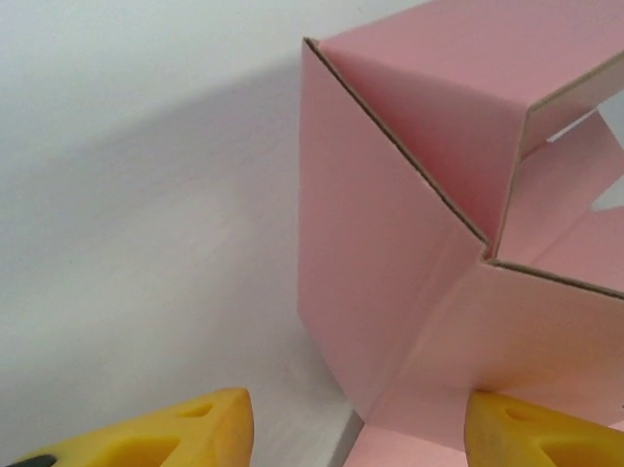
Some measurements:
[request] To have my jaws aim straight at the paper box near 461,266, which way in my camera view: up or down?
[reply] Up.
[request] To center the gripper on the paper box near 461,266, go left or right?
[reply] Right.
